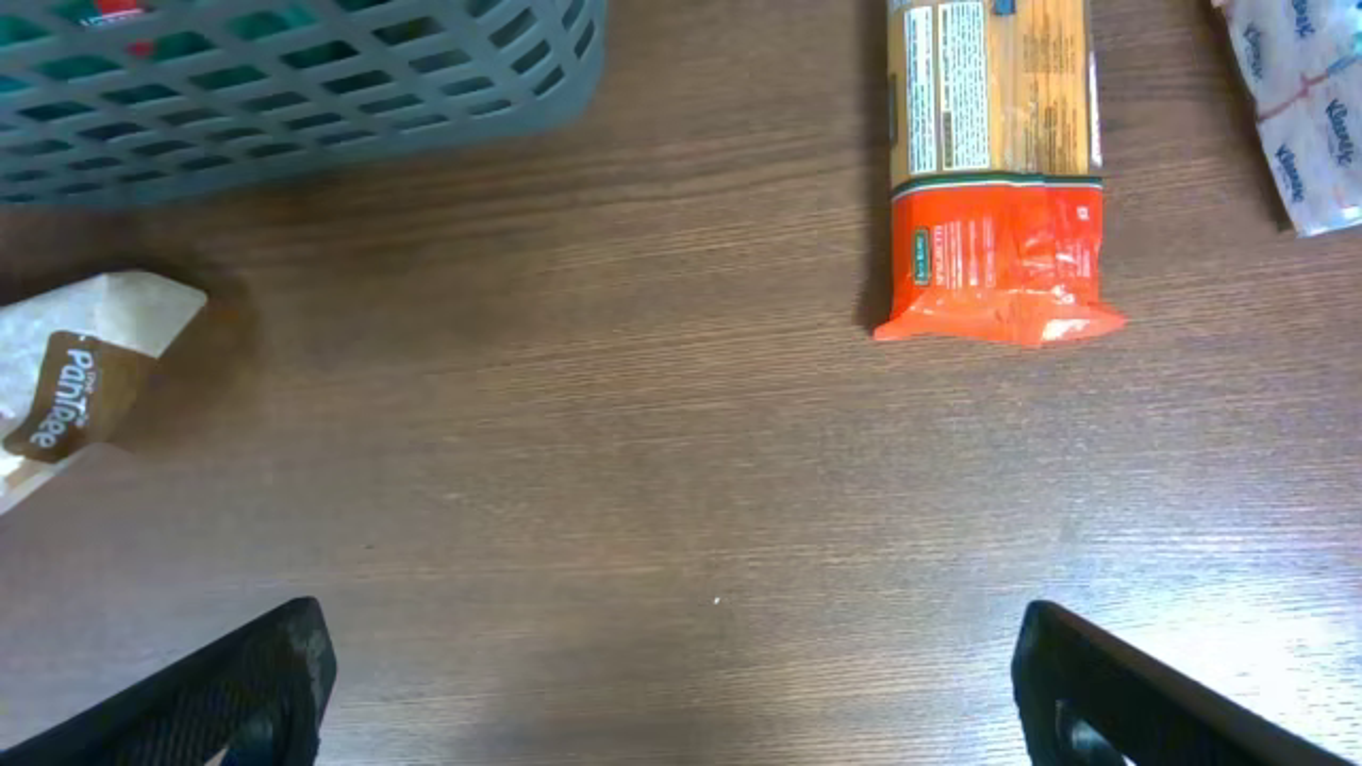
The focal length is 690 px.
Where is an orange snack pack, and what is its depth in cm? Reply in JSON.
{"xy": [990, 60], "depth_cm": 29.3}
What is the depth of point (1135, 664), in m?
0.073
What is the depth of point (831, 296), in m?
0.327
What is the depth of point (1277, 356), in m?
0.294
